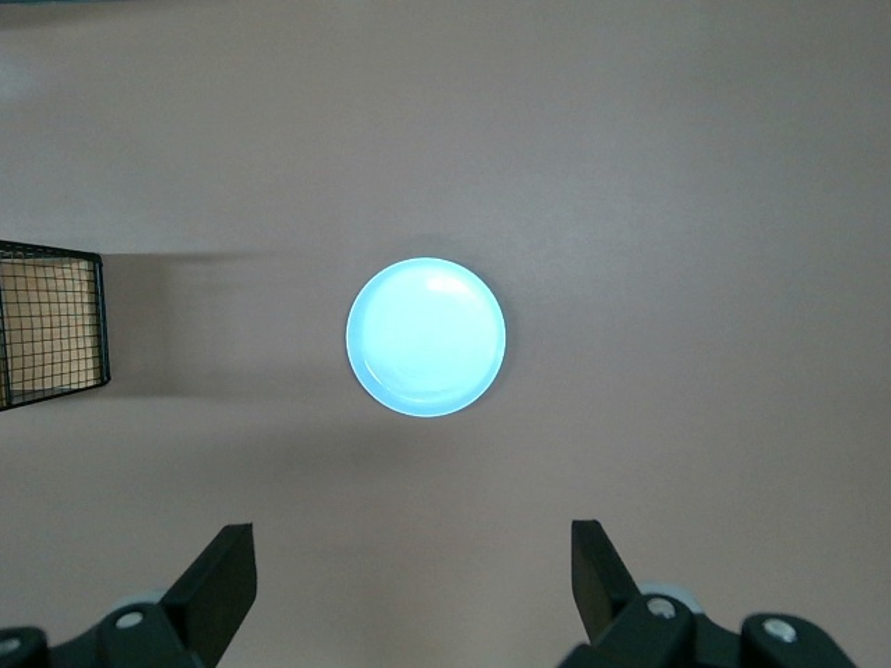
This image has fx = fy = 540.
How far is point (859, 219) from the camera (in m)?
0.614
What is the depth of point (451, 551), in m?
0.659
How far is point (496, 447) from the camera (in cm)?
64.8
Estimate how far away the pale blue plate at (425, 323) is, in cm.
63.6
